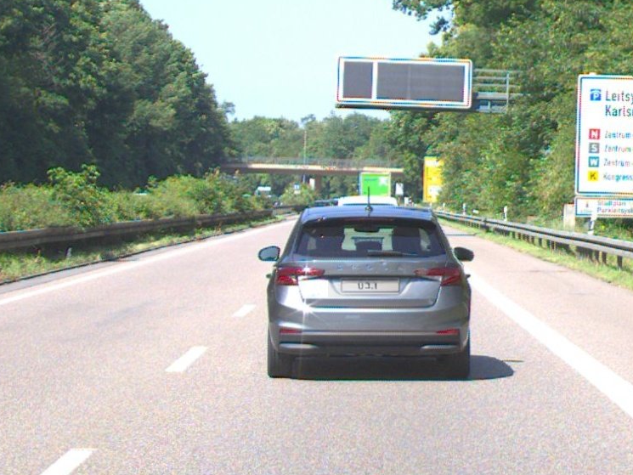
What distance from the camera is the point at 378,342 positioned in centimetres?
2274

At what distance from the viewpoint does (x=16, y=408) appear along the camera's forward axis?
69.7ft

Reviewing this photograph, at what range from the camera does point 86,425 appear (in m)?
19.4

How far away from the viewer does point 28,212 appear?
5833 cm

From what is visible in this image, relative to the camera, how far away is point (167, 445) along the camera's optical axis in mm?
18004

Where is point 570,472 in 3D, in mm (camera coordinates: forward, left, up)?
(16481, -1441, -1322)

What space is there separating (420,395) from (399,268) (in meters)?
1.00

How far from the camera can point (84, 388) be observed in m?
23.4

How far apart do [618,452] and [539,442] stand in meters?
0.89

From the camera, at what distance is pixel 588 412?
21145 millimetres

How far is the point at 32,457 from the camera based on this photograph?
17.2 m

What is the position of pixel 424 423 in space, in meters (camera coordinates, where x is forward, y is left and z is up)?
(19.83, -0.73, -1.26)

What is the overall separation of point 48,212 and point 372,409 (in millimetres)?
40529

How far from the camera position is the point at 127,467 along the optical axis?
16571 millimetres

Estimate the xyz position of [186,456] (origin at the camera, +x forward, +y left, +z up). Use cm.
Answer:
(1724, 77, -129)
